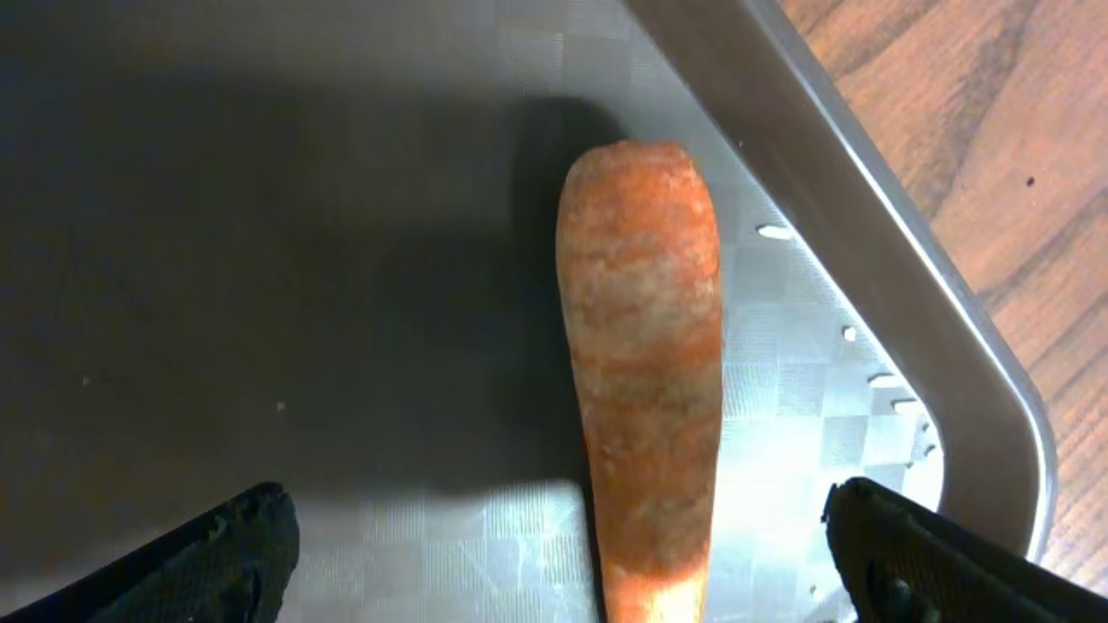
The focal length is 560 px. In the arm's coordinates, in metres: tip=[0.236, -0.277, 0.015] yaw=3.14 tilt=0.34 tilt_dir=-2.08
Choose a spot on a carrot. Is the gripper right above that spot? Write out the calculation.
Carrot: at (636, 218)
Where the gripper would land: (535, 461)
Offset right in the image: about 0.011 m
Offset up in the image: about 0.049 m
Image right, in the arm's axes = (cos(yaw), sin(yaw)) = (cos(3.14), sin(3.14)) = (-1.000, 0.002)
Image up, in the arm's axes = (-sin(yaw), cos(yaw)) = (-0.002, -1.000)
Move = offset right * image right + offset up * image up = 0.011 * (-1.000, 0.002) + 0.049 * (-0.002, -1.000) = (-0.011, -0.049) m
Target = tip + move = (0.236, -0.277) + (-0.011, -0.049) = (0.225, -0.326) m
Distance to move = sqrt((-0.011)^2 + (-0.049)^2) = 0.050 m
Lined up (within 0.02 m)? 0.050 >= 0.02, so no
